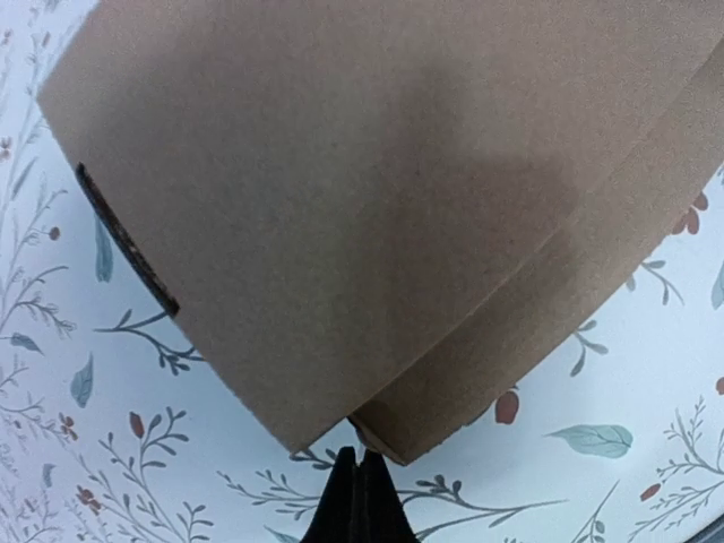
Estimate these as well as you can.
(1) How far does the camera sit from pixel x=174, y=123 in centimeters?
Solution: ~7.3cm
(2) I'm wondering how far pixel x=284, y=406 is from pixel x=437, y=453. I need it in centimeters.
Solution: ~5.5cm
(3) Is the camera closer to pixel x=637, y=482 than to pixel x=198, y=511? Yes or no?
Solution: Yes
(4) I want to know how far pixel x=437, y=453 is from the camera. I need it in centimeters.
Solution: ~10.3cm
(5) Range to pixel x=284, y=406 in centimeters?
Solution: ~7.4cm
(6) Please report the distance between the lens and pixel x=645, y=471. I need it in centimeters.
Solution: ~9.1cm
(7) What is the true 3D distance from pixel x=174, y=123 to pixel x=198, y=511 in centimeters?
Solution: ~14.1cm
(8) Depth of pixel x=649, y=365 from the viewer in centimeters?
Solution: ~8.9cm
